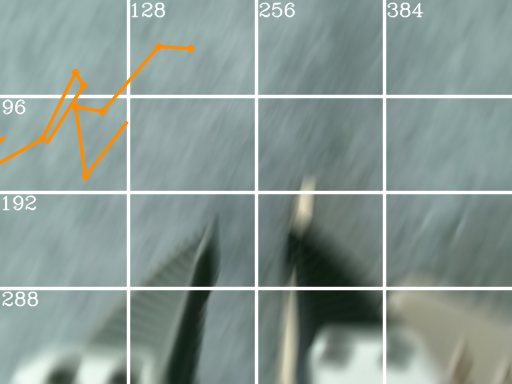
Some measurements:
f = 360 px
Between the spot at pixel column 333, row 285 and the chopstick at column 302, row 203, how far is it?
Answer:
about 5.9 cm
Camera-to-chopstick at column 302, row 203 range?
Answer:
about 15.6 cm
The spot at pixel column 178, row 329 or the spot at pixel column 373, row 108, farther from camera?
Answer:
the spot at pixel column 373, row 108
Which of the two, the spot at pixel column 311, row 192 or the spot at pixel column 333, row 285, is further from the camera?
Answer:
the spot at pixel column 311, row 192
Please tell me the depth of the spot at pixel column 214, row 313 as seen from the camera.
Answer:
about 14.9 cm
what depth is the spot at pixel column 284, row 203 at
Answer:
about 15.8 cm
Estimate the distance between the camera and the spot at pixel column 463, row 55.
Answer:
about 17.7 cm
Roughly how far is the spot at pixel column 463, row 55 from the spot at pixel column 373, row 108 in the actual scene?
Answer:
about 5.6 cm
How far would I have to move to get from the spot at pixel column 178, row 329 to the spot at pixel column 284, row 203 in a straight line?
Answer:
about 8.3 cm
